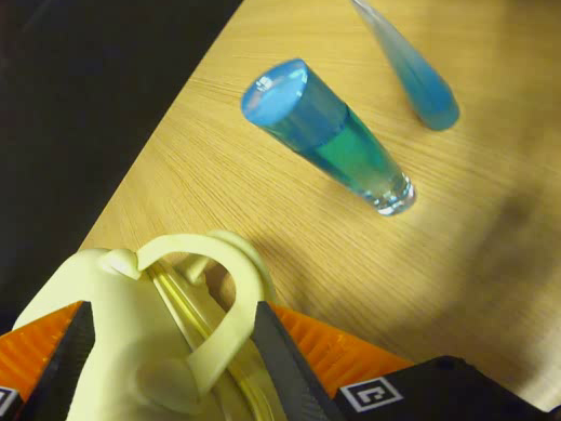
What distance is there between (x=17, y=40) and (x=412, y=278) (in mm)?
647

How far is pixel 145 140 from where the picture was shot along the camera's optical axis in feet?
2.092

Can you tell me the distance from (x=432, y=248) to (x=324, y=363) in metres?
0.147

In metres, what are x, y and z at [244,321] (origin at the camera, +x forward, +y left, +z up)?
(0.178, 0.015, -0.068)

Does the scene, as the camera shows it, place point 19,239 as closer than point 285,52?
No

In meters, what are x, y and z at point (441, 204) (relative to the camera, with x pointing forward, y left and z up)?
(0.230, -0.117, 0.001)

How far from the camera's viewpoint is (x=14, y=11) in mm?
346

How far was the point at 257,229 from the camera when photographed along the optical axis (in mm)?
343

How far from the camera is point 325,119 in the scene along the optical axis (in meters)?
0.153

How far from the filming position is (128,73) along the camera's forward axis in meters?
0.542

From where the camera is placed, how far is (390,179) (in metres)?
0.209

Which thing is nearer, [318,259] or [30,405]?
[30,405]

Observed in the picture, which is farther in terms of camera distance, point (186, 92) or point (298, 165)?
point (186, 92)

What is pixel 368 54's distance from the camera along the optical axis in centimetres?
32.8

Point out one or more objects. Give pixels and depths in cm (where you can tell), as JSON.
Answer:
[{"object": "blue bottle", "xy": [326, 136], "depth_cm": 16.0}, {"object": "small cream suitcase", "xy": [139, 413]}, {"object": "table", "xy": [539, 219]}, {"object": "tube", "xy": [408, 65], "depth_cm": 18.7}]

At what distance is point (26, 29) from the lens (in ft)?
1.243

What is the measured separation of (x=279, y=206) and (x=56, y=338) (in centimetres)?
25.6

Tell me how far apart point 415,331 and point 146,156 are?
0.574 metres
